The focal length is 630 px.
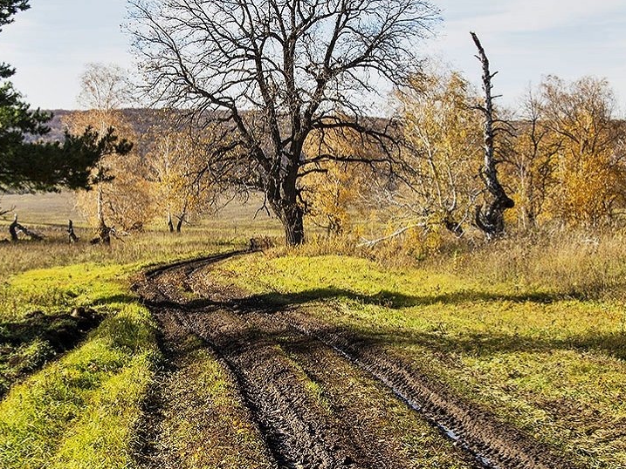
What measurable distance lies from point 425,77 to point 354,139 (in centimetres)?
450

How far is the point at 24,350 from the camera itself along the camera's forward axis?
11043 mm

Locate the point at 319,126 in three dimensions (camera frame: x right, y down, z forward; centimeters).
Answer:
(23, -440, 2558)

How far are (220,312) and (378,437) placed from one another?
8.16m

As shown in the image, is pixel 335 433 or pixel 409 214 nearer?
pixel 335 433

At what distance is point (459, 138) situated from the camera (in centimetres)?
2559

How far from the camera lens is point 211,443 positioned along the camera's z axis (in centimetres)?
721

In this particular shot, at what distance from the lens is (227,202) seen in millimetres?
24921

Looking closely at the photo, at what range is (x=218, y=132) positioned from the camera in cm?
2749

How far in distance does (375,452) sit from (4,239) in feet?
129

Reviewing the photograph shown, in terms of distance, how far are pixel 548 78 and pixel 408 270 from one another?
35959 millimetres

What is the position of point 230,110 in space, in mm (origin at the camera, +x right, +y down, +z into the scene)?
(-3387, -5073, 25241)

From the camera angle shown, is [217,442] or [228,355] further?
[228,355]

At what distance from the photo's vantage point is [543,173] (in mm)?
37725

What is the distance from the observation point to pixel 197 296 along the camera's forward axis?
1737 centimetres

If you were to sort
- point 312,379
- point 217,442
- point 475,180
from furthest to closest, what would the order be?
point 475,180 → point 312,379 → point 217,442

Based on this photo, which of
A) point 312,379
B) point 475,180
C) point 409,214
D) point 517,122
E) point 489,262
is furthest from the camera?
point 517,122

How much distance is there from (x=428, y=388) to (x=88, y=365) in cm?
541

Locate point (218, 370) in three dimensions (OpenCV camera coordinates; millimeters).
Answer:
(-1510, 2170, 10022)

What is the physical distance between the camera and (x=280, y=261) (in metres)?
23.3

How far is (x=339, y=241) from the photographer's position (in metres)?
25.2

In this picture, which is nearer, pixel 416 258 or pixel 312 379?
pixel 312 379

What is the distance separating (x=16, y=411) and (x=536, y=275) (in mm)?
13129
